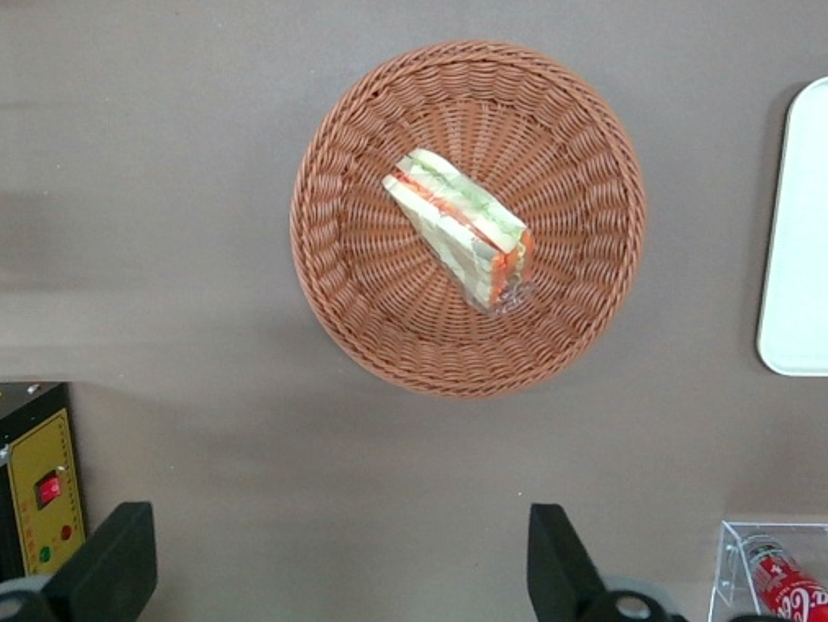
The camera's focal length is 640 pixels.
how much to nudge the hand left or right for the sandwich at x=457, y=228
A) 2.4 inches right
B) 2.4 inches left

A

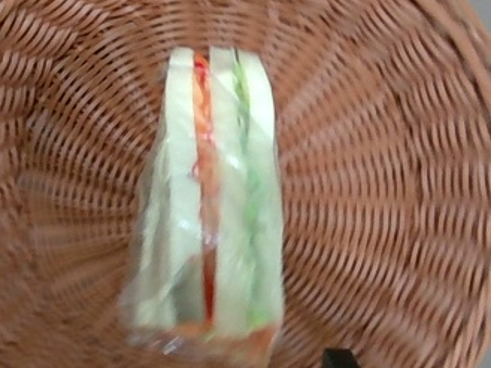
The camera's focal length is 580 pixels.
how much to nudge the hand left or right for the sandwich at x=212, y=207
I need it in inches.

0.7 inches right

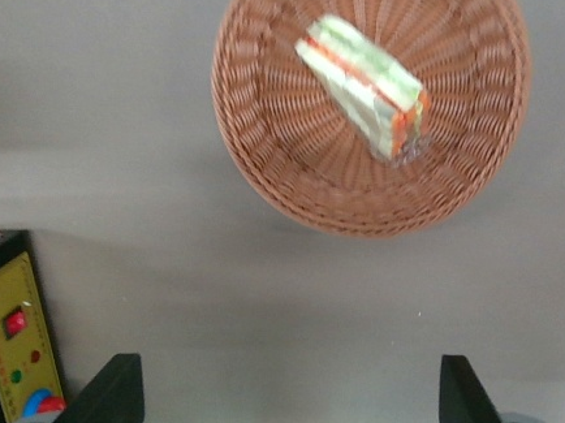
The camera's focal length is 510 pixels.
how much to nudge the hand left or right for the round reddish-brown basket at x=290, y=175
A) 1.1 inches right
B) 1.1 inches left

B

